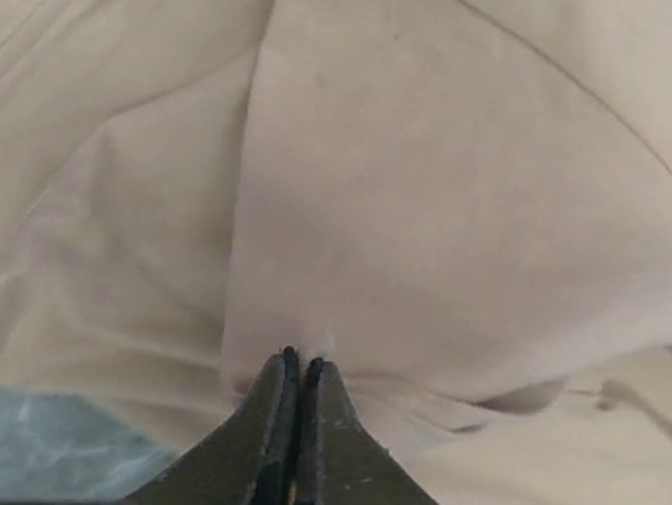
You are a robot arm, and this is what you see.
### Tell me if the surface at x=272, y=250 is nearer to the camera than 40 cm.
yes

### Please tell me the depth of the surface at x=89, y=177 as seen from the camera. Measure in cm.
around 22.3 cm

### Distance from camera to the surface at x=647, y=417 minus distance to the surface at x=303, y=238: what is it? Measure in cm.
around 7.9 cm

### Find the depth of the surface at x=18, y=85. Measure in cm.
around 21.6 cm

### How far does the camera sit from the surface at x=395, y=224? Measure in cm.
around 23.8 cm

